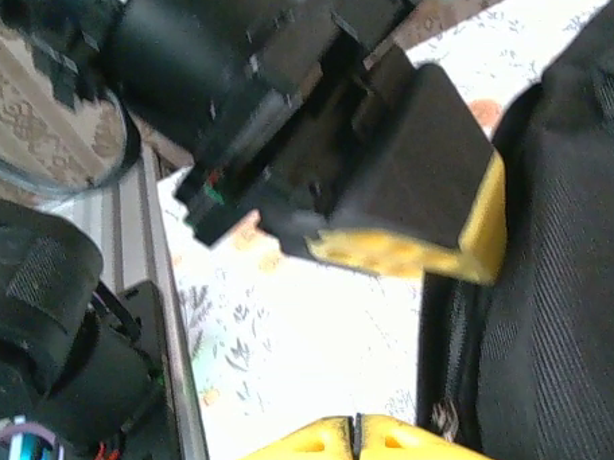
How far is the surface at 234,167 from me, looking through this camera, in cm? It's about 13.7 cm away.
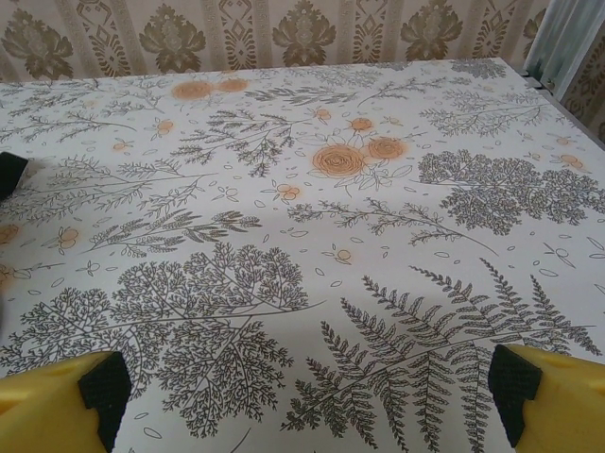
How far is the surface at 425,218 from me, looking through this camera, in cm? It's about 24.2 cm away.
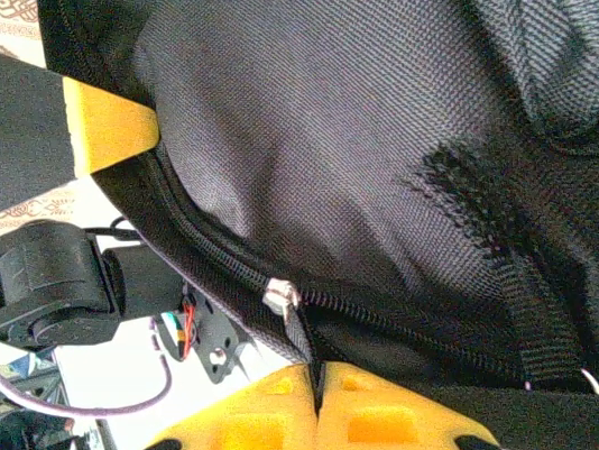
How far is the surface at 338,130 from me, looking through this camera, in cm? It's about 13.0 cm away.
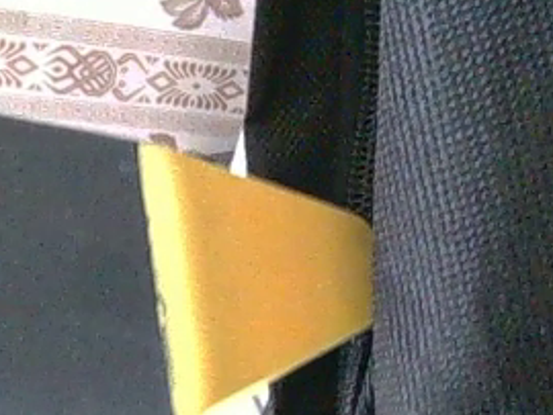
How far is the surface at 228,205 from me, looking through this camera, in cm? It's about 10.2 cm away.
